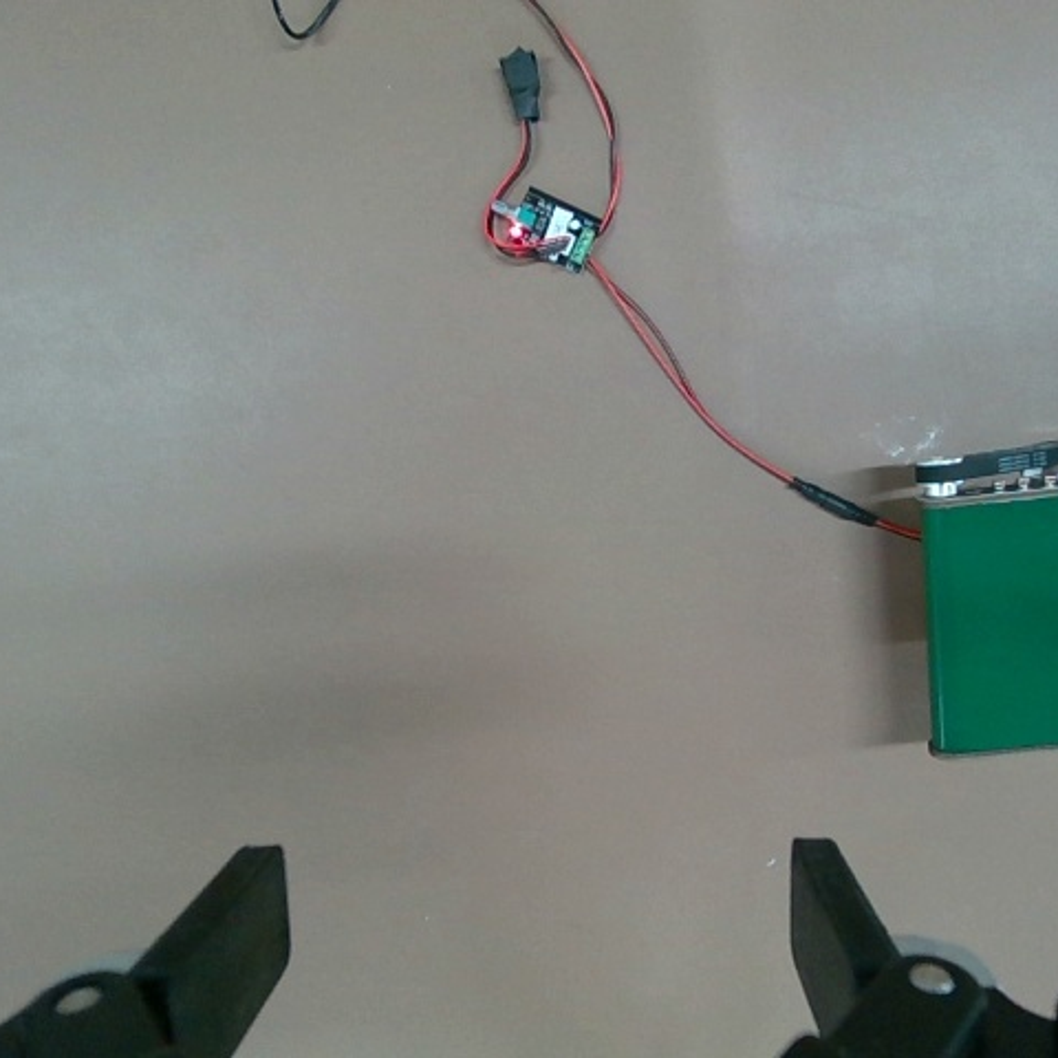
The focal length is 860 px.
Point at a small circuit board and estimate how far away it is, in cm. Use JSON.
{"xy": [549, 219], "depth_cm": 51.6}
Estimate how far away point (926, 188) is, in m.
0.517
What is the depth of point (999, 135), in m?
0.511
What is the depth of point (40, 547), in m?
0.569
